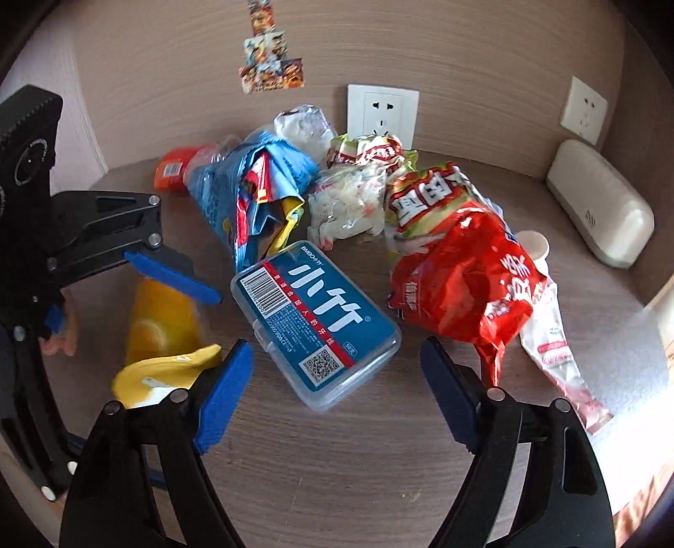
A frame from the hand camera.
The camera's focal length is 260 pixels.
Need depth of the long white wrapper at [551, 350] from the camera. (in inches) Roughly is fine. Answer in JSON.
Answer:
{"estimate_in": 5}
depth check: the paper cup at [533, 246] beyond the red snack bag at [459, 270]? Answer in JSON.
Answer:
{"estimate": true}
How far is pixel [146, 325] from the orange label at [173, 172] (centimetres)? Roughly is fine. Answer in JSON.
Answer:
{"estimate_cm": 20}
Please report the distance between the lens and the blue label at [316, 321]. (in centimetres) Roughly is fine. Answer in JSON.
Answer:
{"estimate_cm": 12}
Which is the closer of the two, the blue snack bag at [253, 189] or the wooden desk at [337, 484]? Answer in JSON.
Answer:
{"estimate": "wooden desk"}
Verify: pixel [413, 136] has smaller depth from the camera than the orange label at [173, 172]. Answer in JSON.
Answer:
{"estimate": false}
